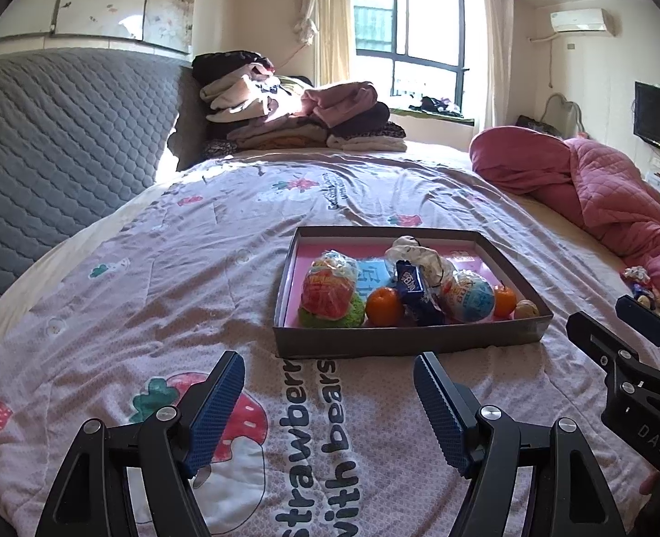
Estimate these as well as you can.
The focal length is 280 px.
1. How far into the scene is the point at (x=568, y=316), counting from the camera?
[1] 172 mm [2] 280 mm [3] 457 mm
[2] 280 mm
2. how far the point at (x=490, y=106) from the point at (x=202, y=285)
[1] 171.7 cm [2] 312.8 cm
[2] 312.8 cm
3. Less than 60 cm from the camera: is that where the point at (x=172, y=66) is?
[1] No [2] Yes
[1] No
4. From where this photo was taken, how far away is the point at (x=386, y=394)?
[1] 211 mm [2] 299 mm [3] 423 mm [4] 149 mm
[1] 211 mm
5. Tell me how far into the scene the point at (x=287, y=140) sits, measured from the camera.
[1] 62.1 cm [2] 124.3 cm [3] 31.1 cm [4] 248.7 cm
[2] 124.3 cm
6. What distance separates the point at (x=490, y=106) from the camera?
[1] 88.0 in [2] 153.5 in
[1] 88.0 in
